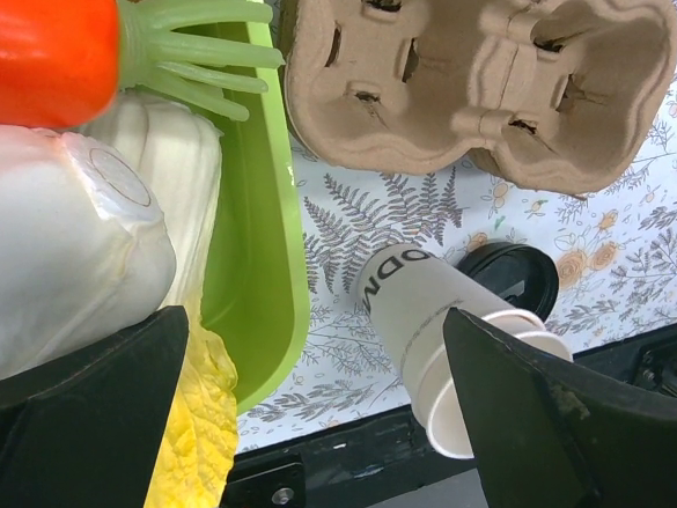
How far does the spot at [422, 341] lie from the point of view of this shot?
~23.5 cm

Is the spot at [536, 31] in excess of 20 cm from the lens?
yes

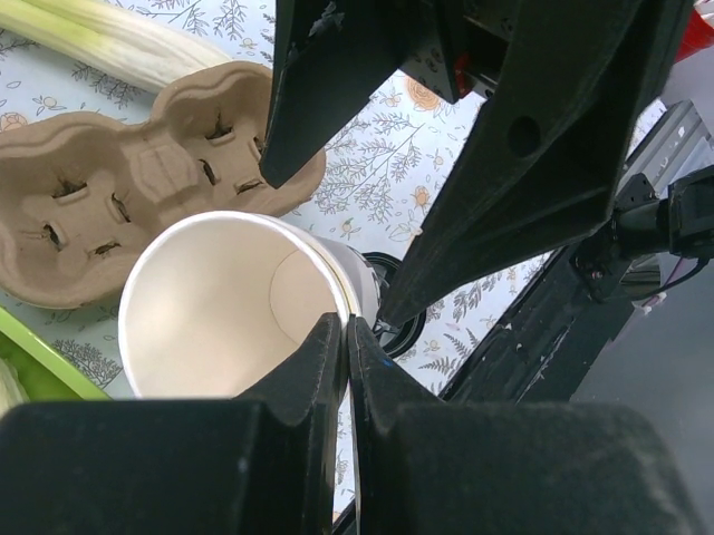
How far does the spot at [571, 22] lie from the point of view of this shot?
~7.8 cm

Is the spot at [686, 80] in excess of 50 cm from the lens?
yes

